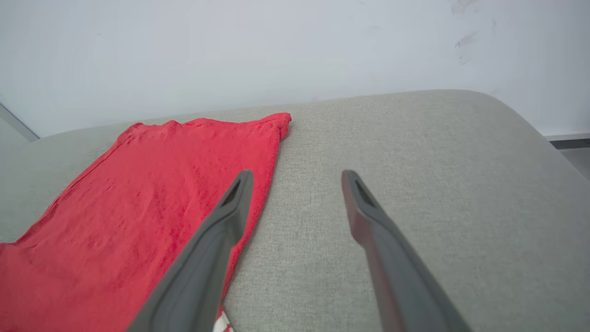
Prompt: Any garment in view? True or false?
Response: True.

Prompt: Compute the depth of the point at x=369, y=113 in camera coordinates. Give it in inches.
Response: 14.4

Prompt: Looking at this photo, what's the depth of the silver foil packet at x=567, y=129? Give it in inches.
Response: Not in this picture.

